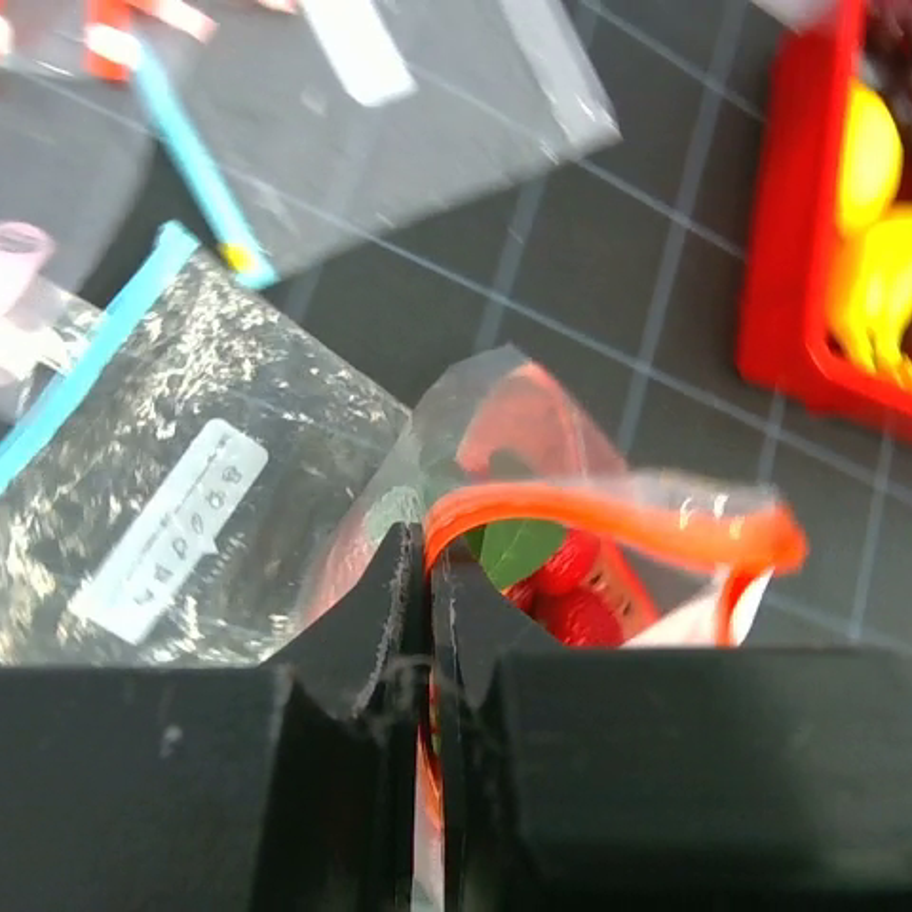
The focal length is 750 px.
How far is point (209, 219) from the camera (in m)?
0.370
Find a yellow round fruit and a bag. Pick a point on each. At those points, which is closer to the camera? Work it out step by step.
Yellow round fruit: at (869, 175), depth ≈ 46.4 cm
Bag: at (147, 521), depth ≈ 34.9 cm
Compare the depths: 34.9 < 46.4
Closer to the camera: bag
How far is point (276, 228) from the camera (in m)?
0.383
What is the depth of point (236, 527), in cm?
36.6
